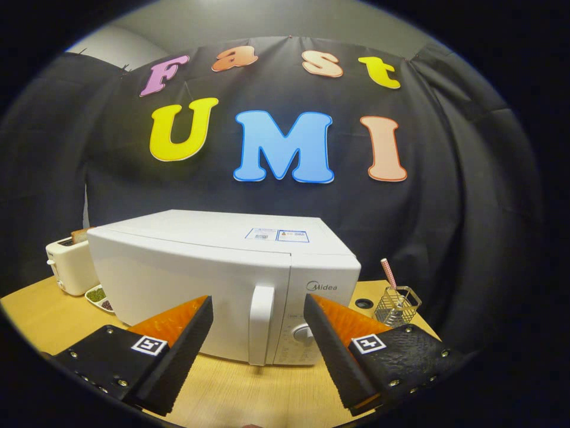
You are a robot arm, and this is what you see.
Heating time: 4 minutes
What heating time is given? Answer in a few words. 4 minutes
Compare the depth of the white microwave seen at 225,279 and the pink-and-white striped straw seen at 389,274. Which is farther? pink-and-white striped straw
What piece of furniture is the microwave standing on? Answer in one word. Table
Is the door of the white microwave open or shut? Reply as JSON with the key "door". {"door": "shut"}
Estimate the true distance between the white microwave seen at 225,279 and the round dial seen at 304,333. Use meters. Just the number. 0.117
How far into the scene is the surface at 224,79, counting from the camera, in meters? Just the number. 0.612
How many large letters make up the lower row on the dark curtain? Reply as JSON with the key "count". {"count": 3}
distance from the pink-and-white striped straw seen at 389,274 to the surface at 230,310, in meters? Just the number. 0.324
